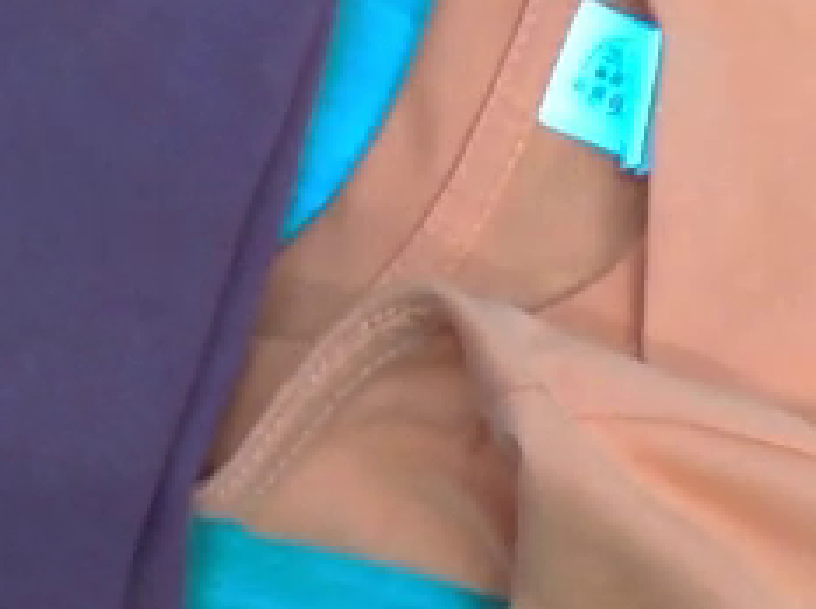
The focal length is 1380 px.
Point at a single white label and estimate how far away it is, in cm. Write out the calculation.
Location: (604, 78)
Endpoints: (590, 150), (639, 18)
Apparent span = sqrt((639 - 590)**2 + (150 - 18)**2) = 141 px
Real span ~ 2.8 cm
Distance from the camera = focal length * real span / apparent span = 1380 * 2.8 / 141 = 27.4 cm
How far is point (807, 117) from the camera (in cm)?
28.4
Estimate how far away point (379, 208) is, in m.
0.271
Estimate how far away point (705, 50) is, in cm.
27.7
